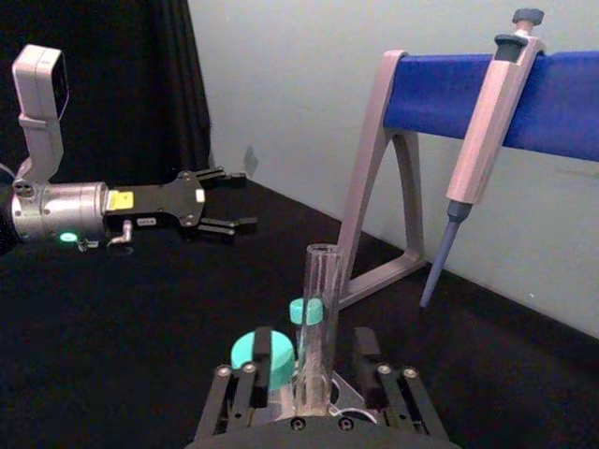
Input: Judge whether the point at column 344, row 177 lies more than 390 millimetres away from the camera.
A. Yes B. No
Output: A.
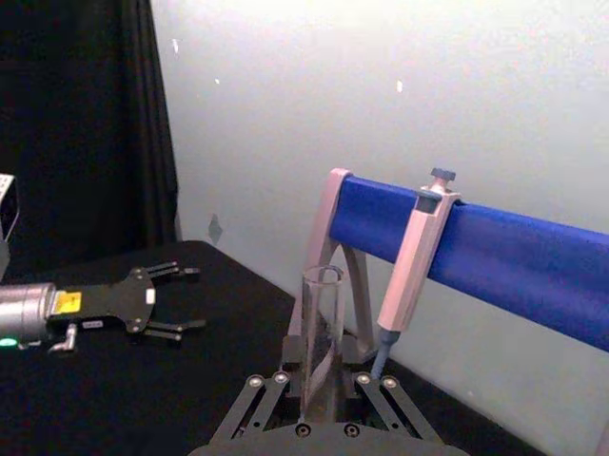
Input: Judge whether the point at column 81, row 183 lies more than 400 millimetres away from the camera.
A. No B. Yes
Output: B.
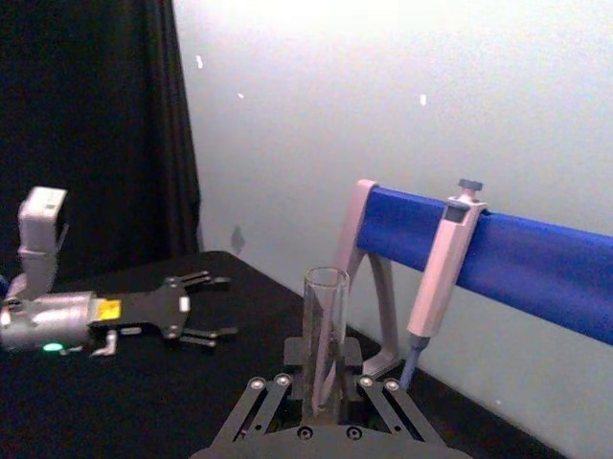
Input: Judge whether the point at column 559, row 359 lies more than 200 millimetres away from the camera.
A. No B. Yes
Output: B.
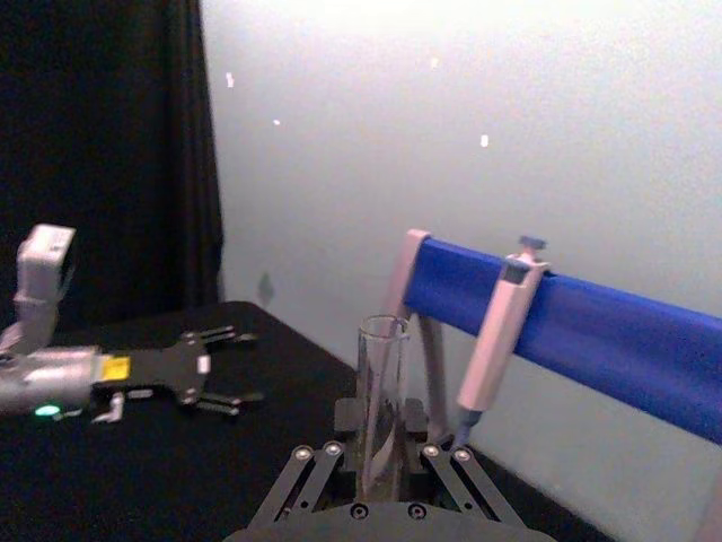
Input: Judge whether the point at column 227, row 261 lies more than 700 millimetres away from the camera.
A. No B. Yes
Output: B.
